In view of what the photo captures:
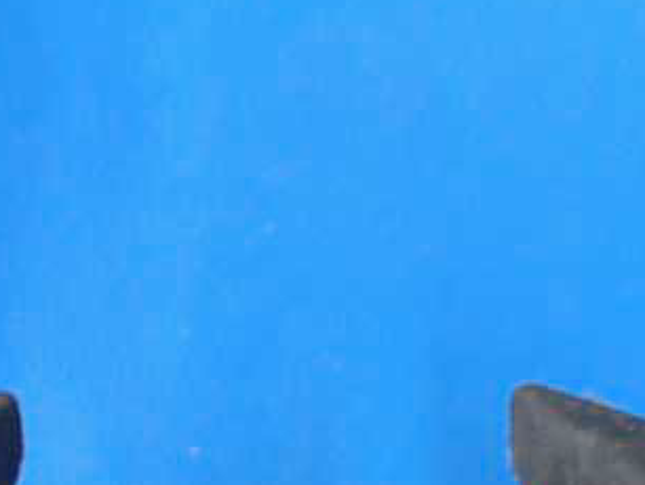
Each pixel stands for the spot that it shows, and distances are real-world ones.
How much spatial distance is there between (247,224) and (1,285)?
0.159ft

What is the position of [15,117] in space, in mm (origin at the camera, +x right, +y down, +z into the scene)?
(-60, -25, 271)

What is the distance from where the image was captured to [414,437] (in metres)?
0.254

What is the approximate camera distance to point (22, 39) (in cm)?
27.7

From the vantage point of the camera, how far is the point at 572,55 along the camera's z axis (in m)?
0.280

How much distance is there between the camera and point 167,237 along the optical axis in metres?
0.265

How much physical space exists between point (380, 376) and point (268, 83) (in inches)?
2.50

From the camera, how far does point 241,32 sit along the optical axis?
0.917 ft

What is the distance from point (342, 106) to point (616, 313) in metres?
0.067

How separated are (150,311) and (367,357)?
0.138 ft

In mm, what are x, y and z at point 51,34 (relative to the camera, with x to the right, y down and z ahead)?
(-54, -42, 278)

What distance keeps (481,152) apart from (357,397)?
5.5cm

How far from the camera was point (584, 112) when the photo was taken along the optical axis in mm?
277

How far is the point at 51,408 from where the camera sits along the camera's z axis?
0.252 m

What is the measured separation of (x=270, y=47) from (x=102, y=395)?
7.8cm

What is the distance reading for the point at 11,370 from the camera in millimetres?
254

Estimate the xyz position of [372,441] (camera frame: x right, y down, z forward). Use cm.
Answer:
(0.9, 3.7, 25.4)

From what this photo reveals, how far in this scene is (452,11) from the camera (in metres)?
0.283
